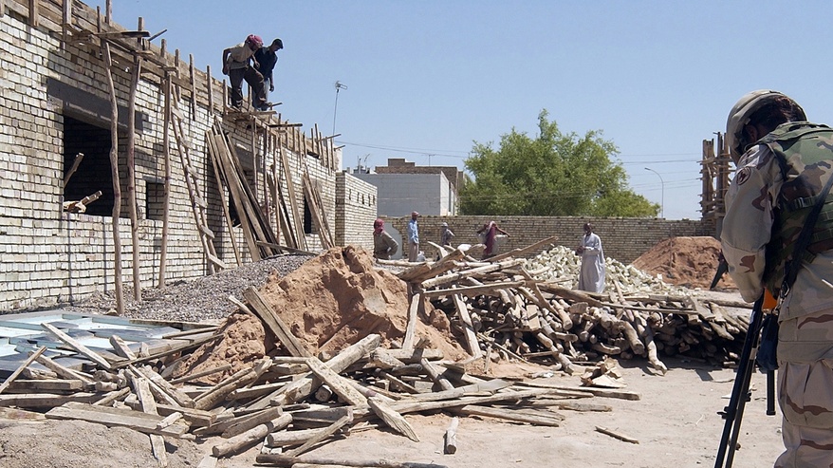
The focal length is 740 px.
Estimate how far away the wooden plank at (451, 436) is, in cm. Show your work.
Edge pixels: (453, 417), (450, 454)
Physical span ≈ 27.9 cm
Span in pixels = √((453 − 450)² + (454 − 417)²) = 37 px
Distance from the camera = focal length × physical span ÷ span in pixels = 740 × 27.9 ÷ 37 = 558.0 cm
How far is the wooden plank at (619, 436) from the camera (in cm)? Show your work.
Edge pixels: (594, 427), (639, 444)
Physical span ≈ 38.2 cm
Span in pixels = √((639 − 594)² + (444 − 427)²) = 48 px
Distance from the camera = focal length × physical span ÷ span in pixels = 740 × 38.2 ÷ 48 = 588.9 cm
